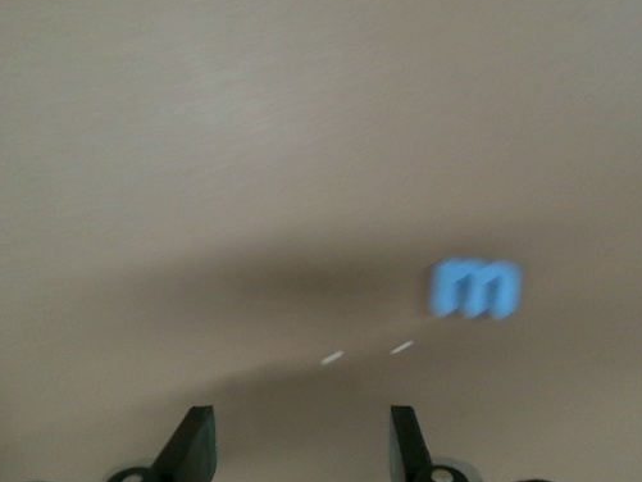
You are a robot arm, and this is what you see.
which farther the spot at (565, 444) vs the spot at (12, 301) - The spot at (565, 444)
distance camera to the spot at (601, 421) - 9.6 inches
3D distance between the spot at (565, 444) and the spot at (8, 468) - 10.1 inches
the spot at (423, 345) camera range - 9.0 inches
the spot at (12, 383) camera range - 8.2 inches
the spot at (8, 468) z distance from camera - 8.4 inches
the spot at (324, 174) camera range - 8.5 inches
